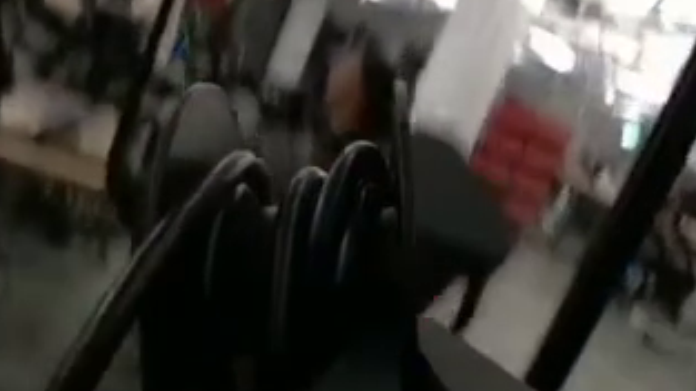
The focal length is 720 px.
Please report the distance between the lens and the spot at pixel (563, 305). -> It's roughly 743 millimetres from the lens.
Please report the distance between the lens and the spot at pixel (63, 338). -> It's roughly 2619 millimetres from the lens.
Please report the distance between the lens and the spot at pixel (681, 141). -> It's roughly 701 millimetres from the lens.
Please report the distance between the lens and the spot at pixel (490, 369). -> It's roughly 84 millimetres from the lens.
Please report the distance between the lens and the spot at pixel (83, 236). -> It's roughly 3355 millimetres from the lens.
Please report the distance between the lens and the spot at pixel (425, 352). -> It's roughly 90 millimetres from the lens.
